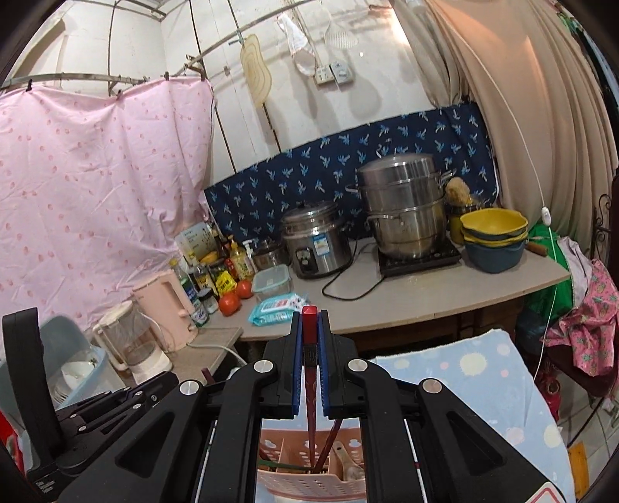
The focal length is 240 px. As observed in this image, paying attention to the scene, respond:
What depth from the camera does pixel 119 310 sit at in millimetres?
511

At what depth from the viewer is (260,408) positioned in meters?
0.063

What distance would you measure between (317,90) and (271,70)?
0.288 m

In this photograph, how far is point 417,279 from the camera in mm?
709

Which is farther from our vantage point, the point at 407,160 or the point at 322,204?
the point at 322,204

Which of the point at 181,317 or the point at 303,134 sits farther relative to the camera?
the point at 303,134

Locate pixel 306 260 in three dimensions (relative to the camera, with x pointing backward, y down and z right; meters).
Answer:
(-0.890, -0.001, -0.015)

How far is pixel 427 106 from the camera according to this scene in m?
0.896

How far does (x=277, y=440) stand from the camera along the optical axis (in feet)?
0.838

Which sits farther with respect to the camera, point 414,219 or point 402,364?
point 414,219

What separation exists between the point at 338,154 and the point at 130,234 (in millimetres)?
934

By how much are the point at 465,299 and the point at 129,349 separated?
1059 millimetres

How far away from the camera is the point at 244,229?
1273 millimetres

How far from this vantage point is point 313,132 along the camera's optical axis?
3.508 ft

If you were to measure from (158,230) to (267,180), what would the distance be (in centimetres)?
57.3

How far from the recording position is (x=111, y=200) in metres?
0.653

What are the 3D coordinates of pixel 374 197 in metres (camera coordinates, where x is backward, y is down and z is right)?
(-0.726, -0.201, 0.201)
